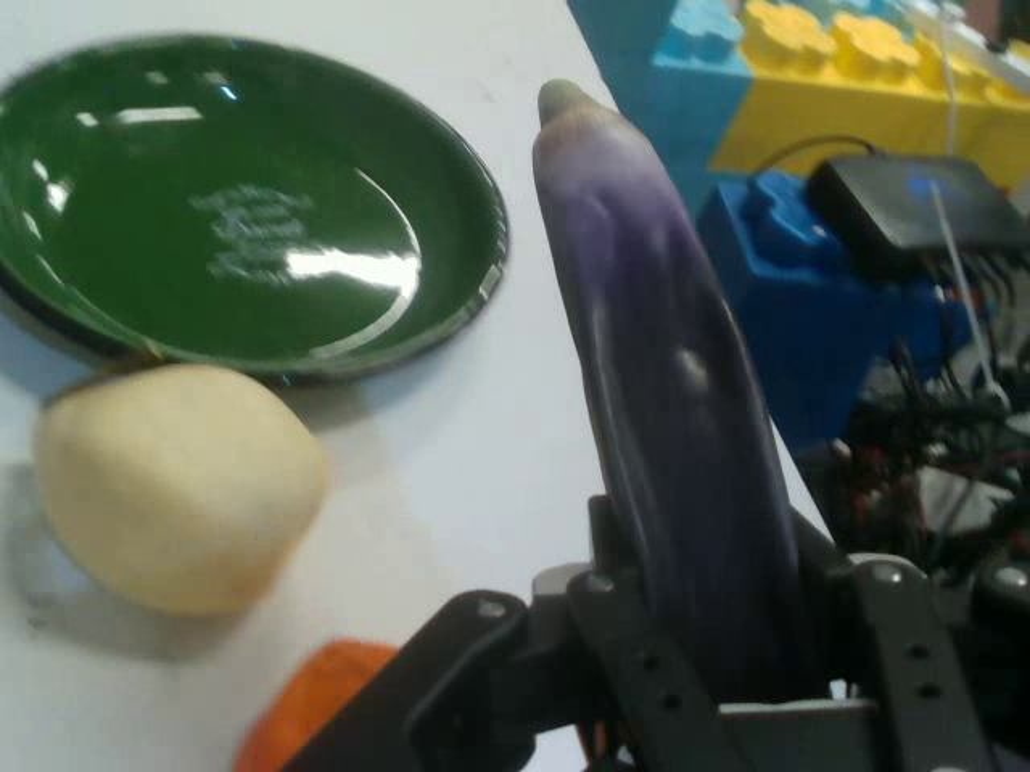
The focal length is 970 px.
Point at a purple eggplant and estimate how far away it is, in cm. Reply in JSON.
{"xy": [696, 486], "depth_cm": 15.4}
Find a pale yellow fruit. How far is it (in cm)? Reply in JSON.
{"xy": [184, 481], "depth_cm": 27.9}
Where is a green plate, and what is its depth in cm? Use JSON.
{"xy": [242, 205], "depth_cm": 44.9}
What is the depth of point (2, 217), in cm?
38.0
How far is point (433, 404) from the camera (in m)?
0.408
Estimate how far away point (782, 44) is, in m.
1.215
